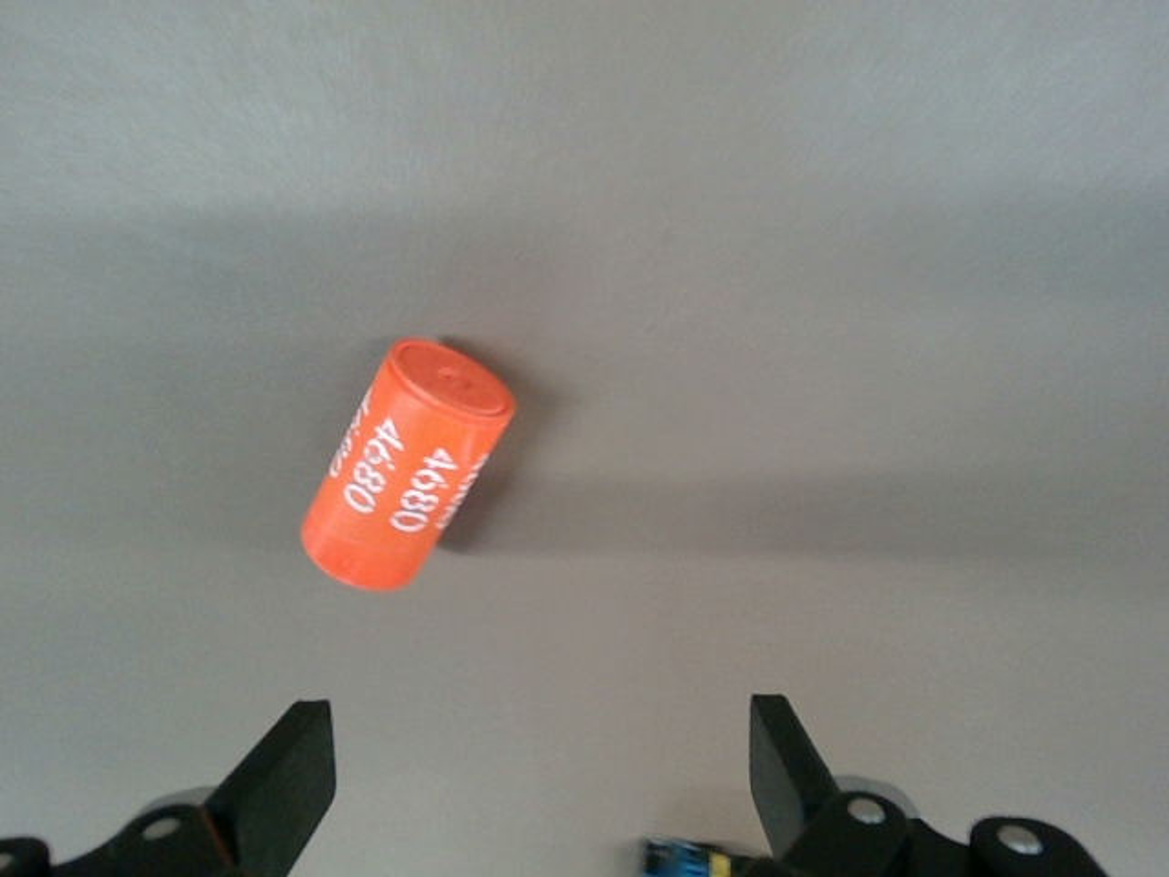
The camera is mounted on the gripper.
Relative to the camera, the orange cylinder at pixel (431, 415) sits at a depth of 0.219 m.
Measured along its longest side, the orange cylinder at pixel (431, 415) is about 0.088 m.
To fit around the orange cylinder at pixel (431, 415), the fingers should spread 0.044 m.
